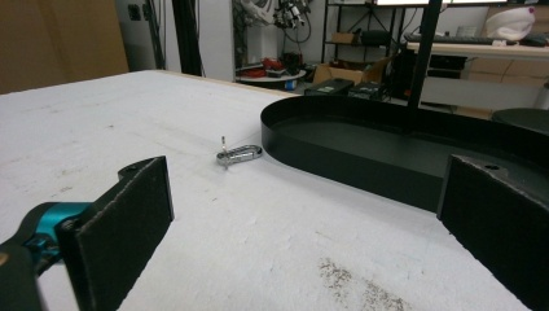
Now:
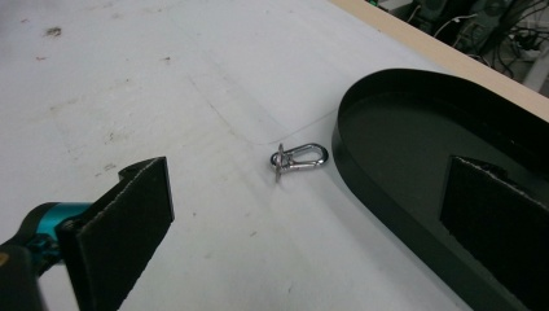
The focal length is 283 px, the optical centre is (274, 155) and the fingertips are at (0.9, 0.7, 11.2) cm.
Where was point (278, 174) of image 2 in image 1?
[225, 166]
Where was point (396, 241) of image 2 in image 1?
[328, 180]
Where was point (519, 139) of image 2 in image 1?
[387, 122]
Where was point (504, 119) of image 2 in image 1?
[374, 113]
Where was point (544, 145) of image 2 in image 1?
[402, 119]
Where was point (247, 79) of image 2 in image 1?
[185, 127]
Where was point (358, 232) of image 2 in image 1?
[298, 182]
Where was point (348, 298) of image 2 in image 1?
[305, 215]
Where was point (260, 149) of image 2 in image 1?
[207, 157]
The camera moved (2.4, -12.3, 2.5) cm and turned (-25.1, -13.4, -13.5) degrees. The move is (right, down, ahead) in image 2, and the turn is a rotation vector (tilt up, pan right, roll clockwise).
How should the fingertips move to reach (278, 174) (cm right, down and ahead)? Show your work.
In image 1: (225, 166)
Lens distortion: small
Without the rotation = (225, 166) rotated by (25.1, 13.4, 13.5) degrees = (305, 32)
Parallax in y = 32 − 174 = -142 px
Pixels from centre = 32 − 155 = -123 px
Depth = (focal length × move down − pixels from centre × move ahead) ÷ parallax = (283 × (-12.3) − (-123) × 2.5) ÷ (-142) = (-3480.9 − (-307.5)) ÷ (-142) = -3173.4 ÷ (-142) = 22.3 cm
Right of the camera = (x − centre x) × depth ÷ focal length = (278 − 274) × 22.3 ÷ 283 = 0.3 cm
Down from the camera = (y − centre y) × depth ÷ focal length = (174 − 155) × 22.3 ÷ 283 = 1.5 cm
From the fingertips = (right, down, depth) − fingertips = (0.3, 1.5, 22.3) − (0.9, 0.7, 11.2) = (-0.6, 0.8, 11.1) cm
Between the fingers? no
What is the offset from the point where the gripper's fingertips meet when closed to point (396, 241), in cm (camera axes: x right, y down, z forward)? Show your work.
In image 1: (328, 180)
Lens distortion: small
Without the rotation = (328, 180) rotated by (25.1, 13.4, 13.5) degrees = (414, 72)
Parallax in y = 72 − 241 = -169 px
Pixels from centre = 72 − 155 = -83 px
Depth = (focal length × move down − pixels from centre × move ahead) ÷ parallax = (283 × (-12.3) − (-83) × 2.5) ÷ (-169) = (-3480.9 − (-207.5)) ÷ (-169) = -3273.4 ÷ (-169) = 19.4 cm
Right of the camera ≈ 8.5 cm
Down from the camera ≈ 6.0 cm
From the fingertips = (right, down, depth) − fingertips = (8.5, 6.0, 19.4) − (0.9, 0.7, 11.2) = (7.6, 5.3, 8.2) cm
Between the fingers? no
